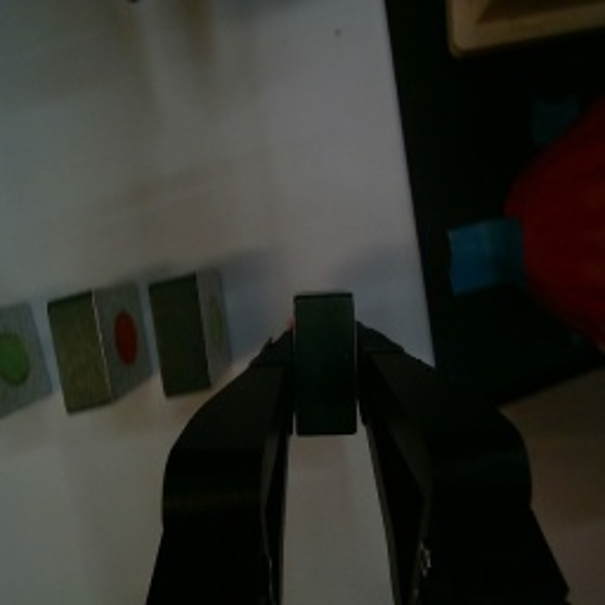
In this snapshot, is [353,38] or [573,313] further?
[353,38]

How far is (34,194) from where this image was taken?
0.179 metres

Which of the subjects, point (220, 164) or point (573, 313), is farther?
point (220, 164)

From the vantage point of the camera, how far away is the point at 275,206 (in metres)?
0.178

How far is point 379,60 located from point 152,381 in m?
0.161

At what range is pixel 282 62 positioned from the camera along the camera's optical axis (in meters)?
0.173

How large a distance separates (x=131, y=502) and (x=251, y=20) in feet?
0.619

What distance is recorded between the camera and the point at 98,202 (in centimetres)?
17.9

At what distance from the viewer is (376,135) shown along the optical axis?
0.573ft

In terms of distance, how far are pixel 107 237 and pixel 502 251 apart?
0.192 m

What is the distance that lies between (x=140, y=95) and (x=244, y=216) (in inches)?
2.58

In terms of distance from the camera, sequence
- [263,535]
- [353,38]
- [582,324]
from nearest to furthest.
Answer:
[263,535] < [582,324] < [353,38]

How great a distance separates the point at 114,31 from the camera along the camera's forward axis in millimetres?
173

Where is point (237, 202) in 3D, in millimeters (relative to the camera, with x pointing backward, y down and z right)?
(-178, -37, -32)

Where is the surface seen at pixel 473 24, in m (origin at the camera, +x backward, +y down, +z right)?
(-0.164, -0.093, 0.076)

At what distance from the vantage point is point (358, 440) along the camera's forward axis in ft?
0.608

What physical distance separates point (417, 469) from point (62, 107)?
0.196 m

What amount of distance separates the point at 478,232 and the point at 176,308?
0.463 ft

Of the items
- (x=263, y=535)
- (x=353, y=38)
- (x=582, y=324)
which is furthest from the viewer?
(x=353, y=38)

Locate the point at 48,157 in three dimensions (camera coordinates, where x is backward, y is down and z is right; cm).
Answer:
(-17.8, -5.3, -12.4)

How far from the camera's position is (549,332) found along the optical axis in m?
0.180

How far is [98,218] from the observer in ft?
0.589
